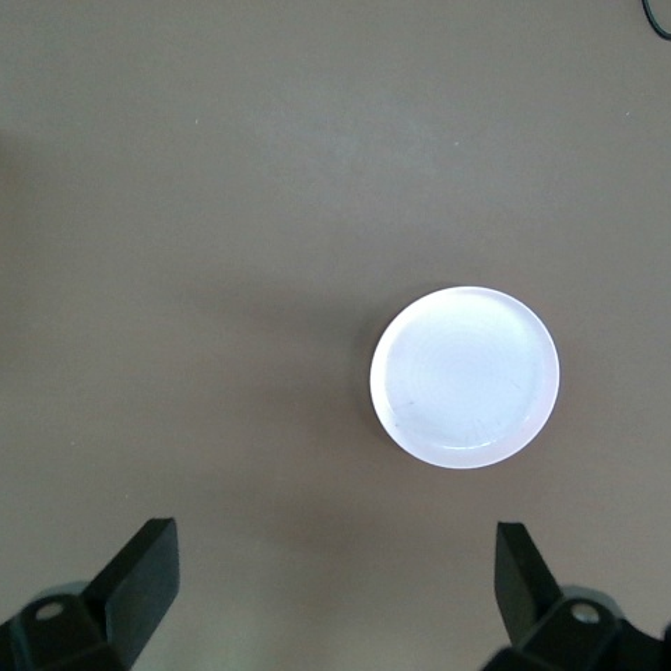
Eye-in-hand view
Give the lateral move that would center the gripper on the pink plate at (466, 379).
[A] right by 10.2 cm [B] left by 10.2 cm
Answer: [A] right by 10.2 cm
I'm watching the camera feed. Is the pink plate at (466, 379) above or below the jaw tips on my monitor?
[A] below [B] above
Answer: [B] above
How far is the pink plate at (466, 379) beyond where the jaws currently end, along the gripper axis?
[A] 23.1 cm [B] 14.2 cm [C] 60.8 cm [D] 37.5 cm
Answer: [D] 37.5 cm
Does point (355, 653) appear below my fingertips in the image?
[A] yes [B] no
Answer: [A] yes
